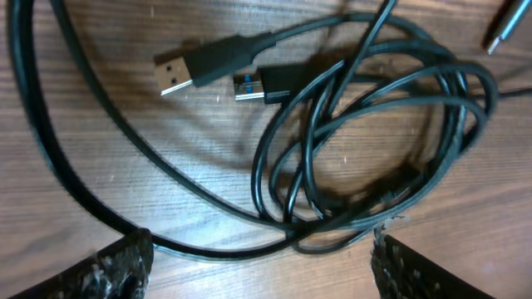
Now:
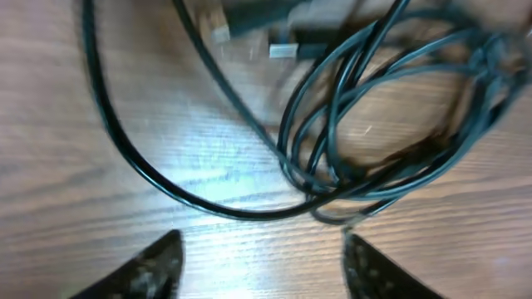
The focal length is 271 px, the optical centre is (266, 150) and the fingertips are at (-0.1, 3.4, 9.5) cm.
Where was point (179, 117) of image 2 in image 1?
[146, 168]
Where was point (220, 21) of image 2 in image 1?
[183, 73]
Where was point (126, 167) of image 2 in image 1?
[92, 226]
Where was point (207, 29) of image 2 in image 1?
[169, 81]
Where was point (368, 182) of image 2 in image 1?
[350, 210]
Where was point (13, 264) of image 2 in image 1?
out of view
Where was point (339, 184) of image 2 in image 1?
[320, 216]
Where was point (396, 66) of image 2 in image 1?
[369, 100]
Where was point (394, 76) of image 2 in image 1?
[368, 110]
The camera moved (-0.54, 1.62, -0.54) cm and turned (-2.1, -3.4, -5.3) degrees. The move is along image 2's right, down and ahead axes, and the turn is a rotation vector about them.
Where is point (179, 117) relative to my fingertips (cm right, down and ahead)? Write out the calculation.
Match in image 1: (146, 168)
Lens distortion: small
With the camera's turn undone = (146, 168) rotated by (2.1, 3.4, 5.3) degrees = (164, 148)
Shift in y = 148 − 117 = 31 px
Pixels from centre = 148 − 150 = -2 px
Depth = (focal length × move down − pixels from centre × move ahead) / shift = (271 × 1.62 − (-2) × (-0.54)) / 31 = (439.02 − 1.08) / 31 = 437.94 / 31 = 14.1 cm
Right of the camera = (x − centre x) × depth / focal length = (179 − 266) × 14.1 / 271 = -4.5 cm
Down from the camera = (y − centre y) × depth / focal length = (117 − 150) × 14.1 / 271 = -1.7 cm
From the fingertips = (right, down, depth) − fingertips = (-4.5, -1.7, 14.1) − (-0.1, 3.4, 9.5) = (-4.4, -5.1, 4.6) cm
If I closed now, would that point be between the fingertips? no
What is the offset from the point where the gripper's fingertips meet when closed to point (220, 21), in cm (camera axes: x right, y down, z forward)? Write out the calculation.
Match in image 1: (183, 73)
Lens distortion: small
With the camera's turn undone = (183, 73) rotated by (2.1, 3.4, 5.3) degrees = (207, 57)
Shift in y = 57 − 21 = 36 px
Pixels from centre = 57 − 150 = -93 px
Depth = (focal length × move down − pixels from centre × move ahead) / shift = (271 × 1.62 − (-93) × (-0.54)) / 36 = (439.02 − 50.22) / 36 = 388.8 / 36 = 10.8 cm
Right of the camera = (x − centre x) × depth / focal length = (220 − 266) × 10.8 / 271 = -1.8 cm
Down from the camera = (y − centre y) × depth / focal length = (21 − 150) × 10.8 / 271 = -5.1 cm
From the fingertips = (right, down, depth) − fingertips = (-1.8, -5.1, 10.8) − (-0.1, 3.4, 9.5) = (-1.7, -8.5, 1.3) cm
If I closed now, would that point be between the fingertips? no
